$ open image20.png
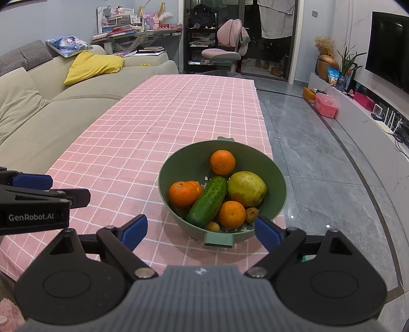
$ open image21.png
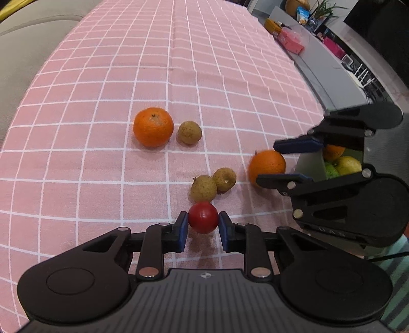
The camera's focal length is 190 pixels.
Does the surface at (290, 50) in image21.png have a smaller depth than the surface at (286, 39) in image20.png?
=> Yes.
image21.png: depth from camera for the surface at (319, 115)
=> 13.9 in.
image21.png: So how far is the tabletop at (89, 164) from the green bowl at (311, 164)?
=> 9.3 in.
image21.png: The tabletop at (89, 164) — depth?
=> 6.9 in.
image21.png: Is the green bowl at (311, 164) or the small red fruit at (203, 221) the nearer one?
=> The small red fruit.
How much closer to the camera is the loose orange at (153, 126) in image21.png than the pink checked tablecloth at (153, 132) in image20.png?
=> 13.5 in.
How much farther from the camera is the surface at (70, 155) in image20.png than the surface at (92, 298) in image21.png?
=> 16.1 in.
